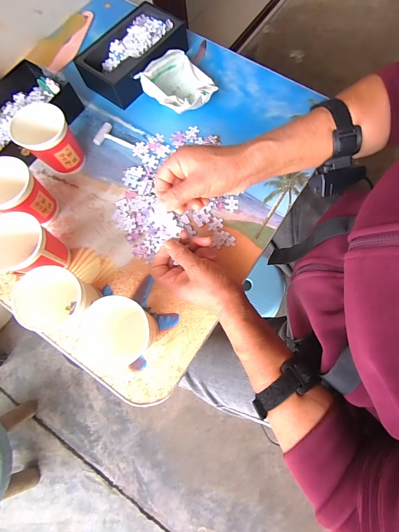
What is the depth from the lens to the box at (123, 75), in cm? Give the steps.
Opposite edges: (93, 91), (171, 15)
Real size parallel to the image plane ≈ 19.7 cm
Apparent size = √((171 - 93)² + (91 - 15)²) = 109 px
Focal length ≈ 270 px
Depth = focal length · real size / apparent size = 270 · 19.7 / 109 = 48.8 cm
